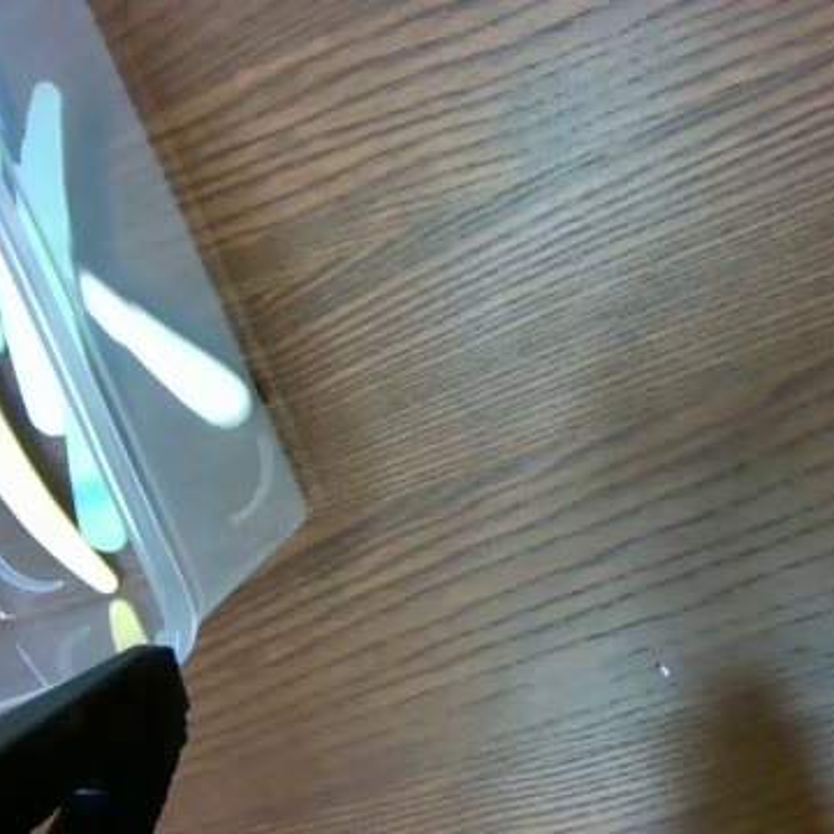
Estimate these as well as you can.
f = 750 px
From the wrist camera, does the white plastic utensil at (28, 499) show up left or right of the gripper? left
